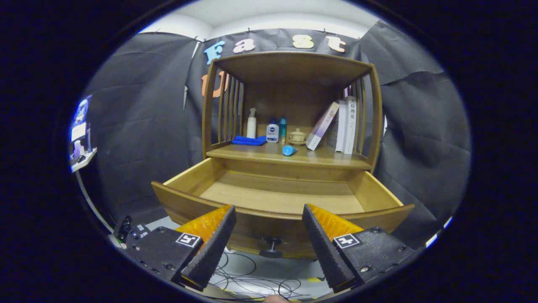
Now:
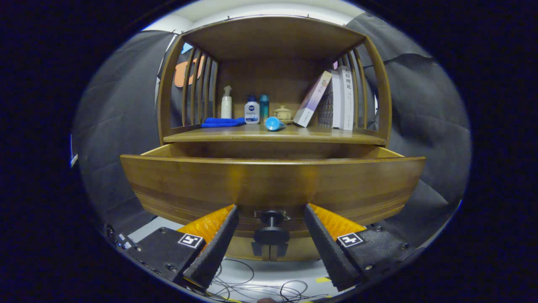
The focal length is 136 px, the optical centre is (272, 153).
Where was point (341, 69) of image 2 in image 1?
[347, 99]
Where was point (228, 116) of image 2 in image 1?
[253, 135]
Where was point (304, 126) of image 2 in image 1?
[313, 150]
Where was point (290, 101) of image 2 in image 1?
[305, 124]
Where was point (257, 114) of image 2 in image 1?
[276, 134]
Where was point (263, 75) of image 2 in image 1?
[283, 99]
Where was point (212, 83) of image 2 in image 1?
[240, 103]
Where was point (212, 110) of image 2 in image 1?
[240, 126]
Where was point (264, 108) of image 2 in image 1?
[282, 129]
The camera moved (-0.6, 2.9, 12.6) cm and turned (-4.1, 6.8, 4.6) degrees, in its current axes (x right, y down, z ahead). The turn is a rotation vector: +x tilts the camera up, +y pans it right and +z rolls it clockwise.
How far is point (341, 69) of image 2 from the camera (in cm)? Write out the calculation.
In image 1: (347, 99)
Lens distortion: too large to triangulate
Depth ~ 32.2 cm
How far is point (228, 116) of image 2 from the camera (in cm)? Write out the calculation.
In image 1: (253, 135)
Lens distortion: too large to triangulate
Depth ~ 51.3 cm
